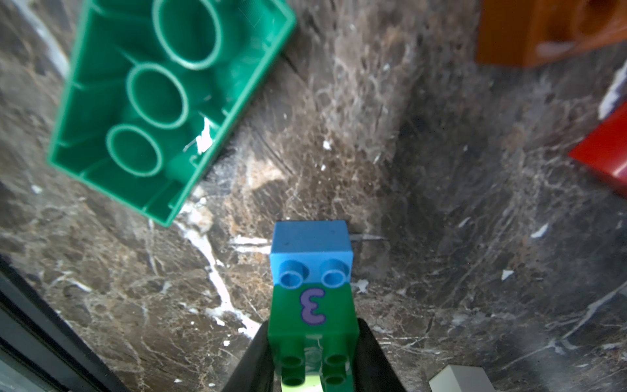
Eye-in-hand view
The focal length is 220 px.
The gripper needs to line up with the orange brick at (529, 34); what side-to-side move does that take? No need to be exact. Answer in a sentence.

The lateral shift required before the jaws line up with the orange brick at (529, 34) is 50 millimetres to the right.

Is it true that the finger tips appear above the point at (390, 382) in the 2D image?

Yes.

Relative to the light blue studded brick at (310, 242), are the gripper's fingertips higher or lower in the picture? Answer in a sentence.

The gripper's fingertips are lower in the picture.

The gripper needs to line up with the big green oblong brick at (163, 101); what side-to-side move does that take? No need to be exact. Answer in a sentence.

The lateral shift required before the jaws line up with the big green oblong brick at (163, 101) is 37 millimetres to the left.

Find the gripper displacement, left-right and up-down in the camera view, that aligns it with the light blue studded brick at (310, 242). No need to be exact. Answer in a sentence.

To face the light blue studded brick at (310, 242) head-on, the hand should translate 1 millimetre to the left and 36 millimetres up.

